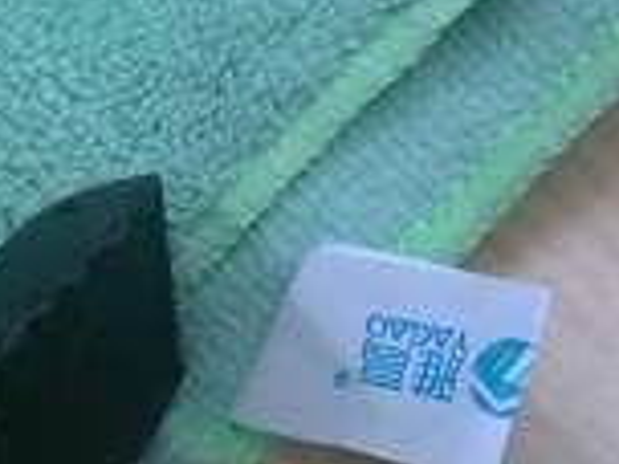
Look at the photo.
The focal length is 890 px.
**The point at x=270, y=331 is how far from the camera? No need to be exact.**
Depth: 9cm.

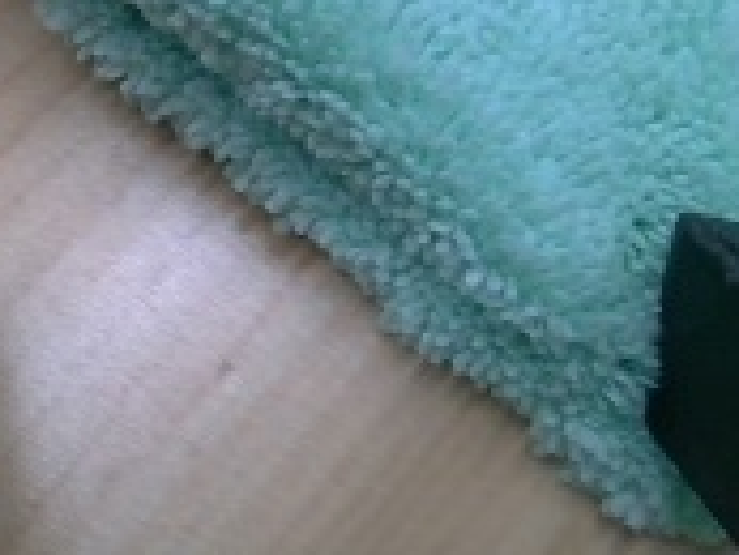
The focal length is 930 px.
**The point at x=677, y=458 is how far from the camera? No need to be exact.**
Depth: 10cm.

